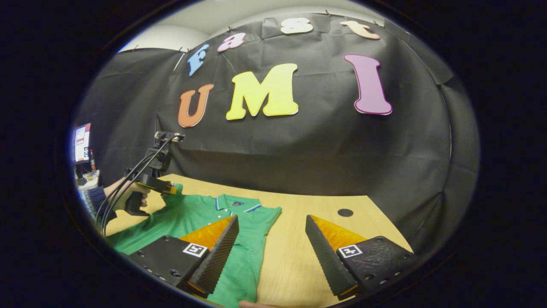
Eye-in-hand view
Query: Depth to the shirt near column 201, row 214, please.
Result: Its depth is about 34.8 centimeters.
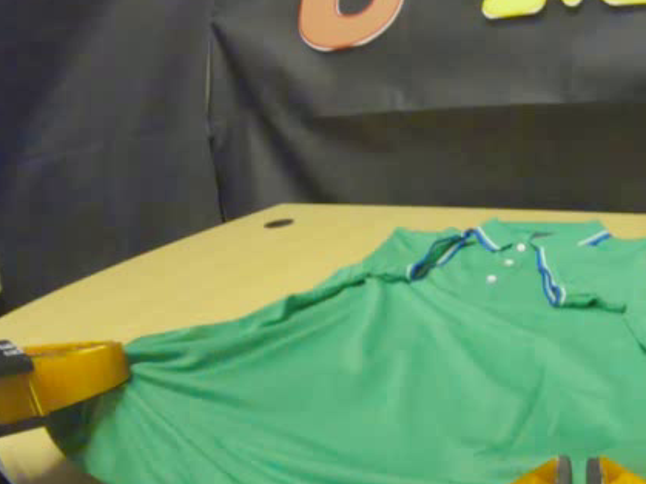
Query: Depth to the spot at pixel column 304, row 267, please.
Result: Its depth is about 63.2 centimeters.
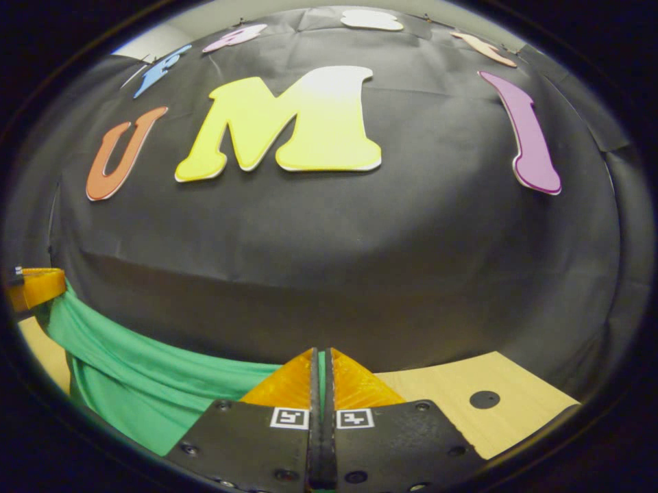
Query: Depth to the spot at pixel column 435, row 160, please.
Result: Its depth is about 26.0 centimeters.
